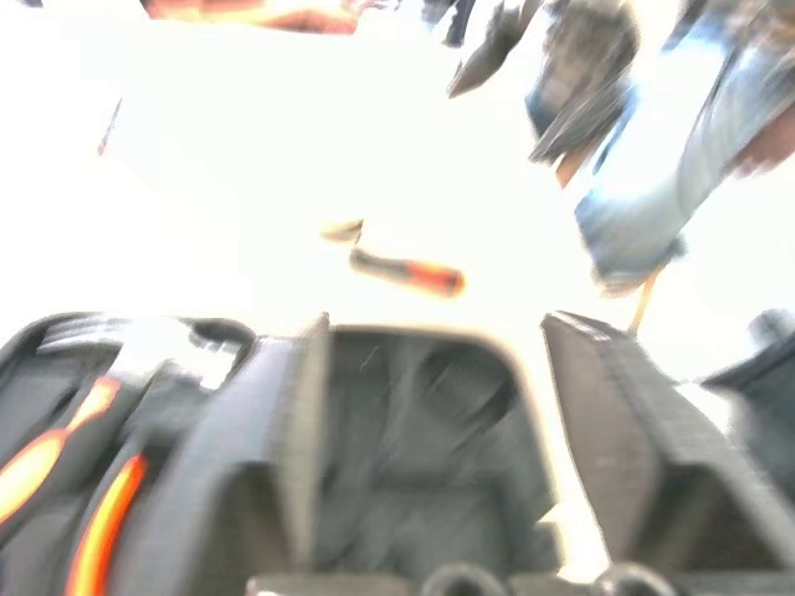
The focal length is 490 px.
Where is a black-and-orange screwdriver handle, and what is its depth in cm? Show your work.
Position in the image: (56, 462)
Edge pixels: (41, 435), (84, 481)
Size in pixels = sqrt((84 - 41)**2 + (481 - 435)**2) = 63 px
Actual size ~ 2.9 cm
Distance from the camera = focal length * actual size / size in pixels = 490 * 2.9 / 63 = 22.6 cm
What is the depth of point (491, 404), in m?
0.268
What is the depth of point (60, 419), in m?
0.228
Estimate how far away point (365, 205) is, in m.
0.385
